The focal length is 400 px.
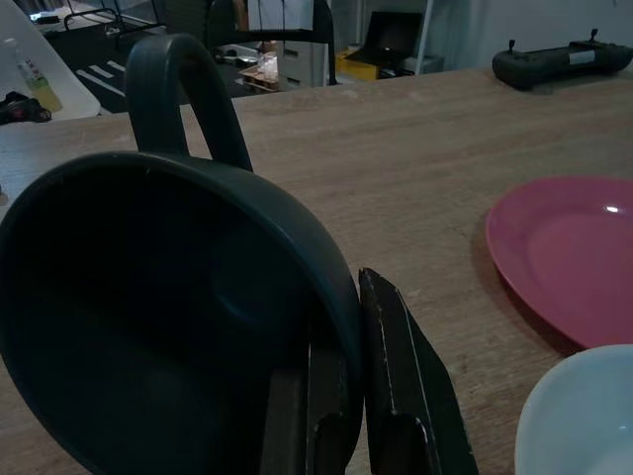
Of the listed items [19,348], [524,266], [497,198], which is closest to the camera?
[19,348]

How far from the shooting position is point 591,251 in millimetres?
301

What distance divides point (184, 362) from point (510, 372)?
0.183 metres

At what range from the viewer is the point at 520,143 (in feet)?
1.472

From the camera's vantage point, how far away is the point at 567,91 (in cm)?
56.5

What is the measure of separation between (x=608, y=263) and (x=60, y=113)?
1.327 metres

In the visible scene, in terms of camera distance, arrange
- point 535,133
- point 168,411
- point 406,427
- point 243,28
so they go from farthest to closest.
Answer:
point 243,28, point 535,133, point 168,411, point 406,427

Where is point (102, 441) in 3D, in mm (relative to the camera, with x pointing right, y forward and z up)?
(-60, 111, -57)

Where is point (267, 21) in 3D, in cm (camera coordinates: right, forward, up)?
(-15.4, 118.0, 61.9)

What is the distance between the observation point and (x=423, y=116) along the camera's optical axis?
0.508m

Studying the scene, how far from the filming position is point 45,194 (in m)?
0.086

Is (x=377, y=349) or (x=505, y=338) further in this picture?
(x=505, y=338)

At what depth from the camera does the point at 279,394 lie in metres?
0.068

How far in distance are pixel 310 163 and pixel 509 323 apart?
24.9 cm

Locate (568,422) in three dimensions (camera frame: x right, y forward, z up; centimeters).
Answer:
(11.0, 17.9, -8.3)

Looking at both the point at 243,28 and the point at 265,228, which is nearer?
the point at 265,228

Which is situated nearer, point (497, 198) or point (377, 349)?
point (377, 349)

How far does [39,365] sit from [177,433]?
43 millimetres

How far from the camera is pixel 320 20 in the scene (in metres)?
1.201

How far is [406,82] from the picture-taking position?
0.597m

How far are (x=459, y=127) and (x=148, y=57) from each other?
45.2cm

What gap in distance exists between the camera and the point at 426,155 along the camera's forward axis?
431 mm

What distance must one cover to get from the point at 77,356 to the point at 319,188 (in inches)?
11.47
